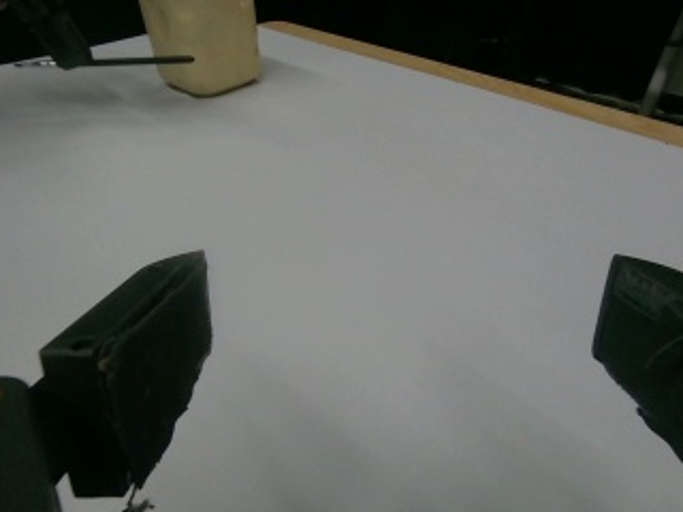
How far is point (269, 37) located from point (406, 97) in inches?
9.99

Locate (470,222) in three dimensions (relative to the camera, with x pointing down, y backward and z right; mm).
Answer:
(-20, -283, 80)

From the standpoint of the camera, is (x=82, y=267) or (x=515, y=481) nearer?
(x=515, y=481)

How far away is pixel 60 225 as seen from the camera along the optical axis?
290mm

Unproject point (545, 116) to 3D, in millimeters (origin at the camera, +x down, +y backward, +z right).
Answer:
(-124, -404, 181)

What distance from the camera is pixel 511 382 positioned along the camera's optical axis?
19.6cm

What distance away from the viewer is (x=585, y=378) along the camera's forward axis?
0.643 ft

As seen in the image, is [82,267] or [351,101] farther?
[351,101]

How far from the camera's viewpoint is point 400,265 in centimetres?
25.5

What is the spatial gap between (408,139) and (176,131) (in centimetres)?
19.2

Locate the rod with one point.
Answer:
[133,60]

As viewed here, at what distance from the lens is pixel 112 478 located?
0.220 ft

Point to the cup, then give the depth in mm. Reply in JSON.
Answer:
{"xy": [201, 41], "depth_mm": 406}

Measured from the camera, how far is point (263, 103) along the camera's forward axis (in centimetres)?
43.0

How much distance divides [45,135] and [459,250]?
34.7 centimetres

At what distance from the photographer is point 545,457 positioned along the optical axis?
171mm

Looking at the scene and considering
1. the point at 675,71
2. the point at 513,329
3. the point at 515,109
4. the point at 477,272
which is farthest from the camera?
the point at 675,71

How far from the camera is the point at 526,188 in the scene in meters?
0.313

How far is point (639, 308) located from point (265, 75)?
0.471 metres
